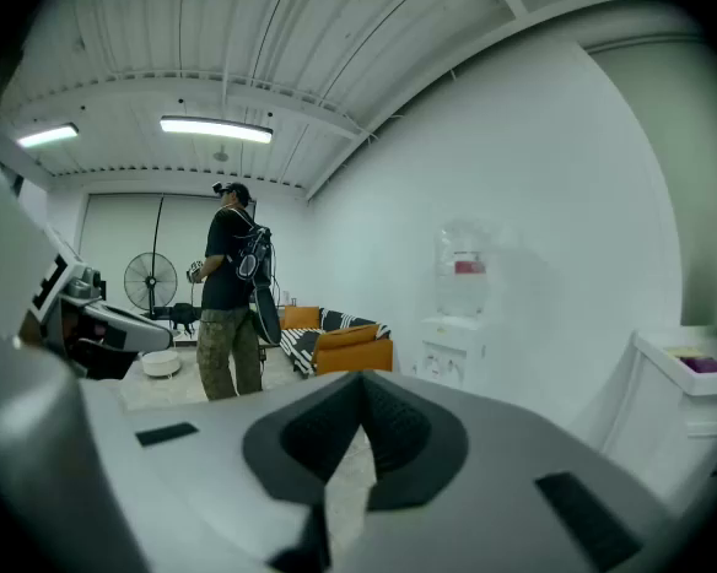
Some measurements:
The front-to-back separation from the surface at (349, 199) back to the surface at (306, 168) is 0.45 m.
The segment joining the surface at (297, 352) and the surface at (349, 199) has a length of 1.99 m.
The depth of the surface at (297, 352) is 1.76 m.
Between the surface at (368, 323) and the surface at (310, 264), the one more in the foreground is the surface at (368, 323).
In the real scene, the surface at (306, 168) and the surface at (303, 315) are separated by 2.48 m, point to point.
The surface at (195, 253) and the surface at (368, 323) are 3.22 m apart.
The camera sees the surface at (195, 253) at a depth of 2.63 m.
The surface at (303, 315) is at a depth of 2.78 m.
